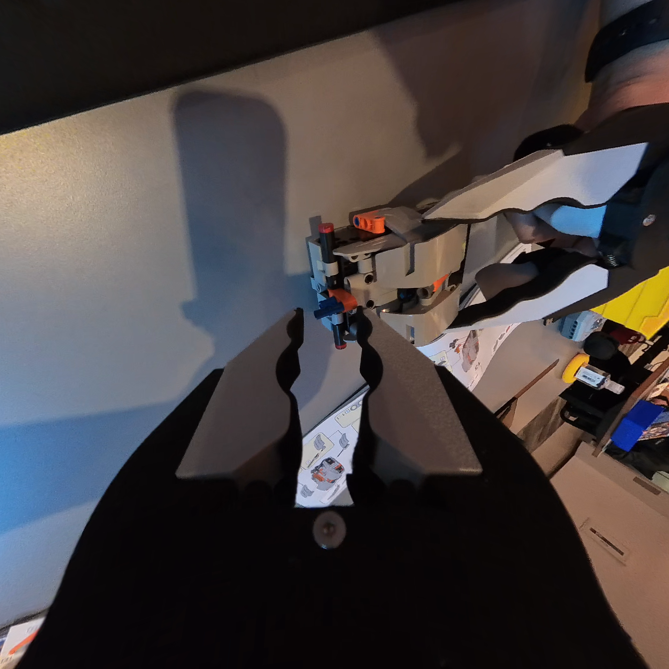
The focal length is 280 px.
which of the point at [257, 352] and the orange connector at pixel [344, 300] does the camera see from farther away the orange connector at pixel [344, 300]
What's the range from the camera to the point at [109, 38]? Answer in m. 0.088 m
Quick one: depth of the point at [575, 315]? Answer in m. 0.423 m
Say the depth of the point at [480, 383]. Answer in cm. 40.0 cm
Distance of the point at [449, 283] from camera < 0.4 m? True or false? true
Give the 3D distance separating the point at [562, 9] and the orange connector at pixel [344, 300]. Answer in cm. 25.4 cm
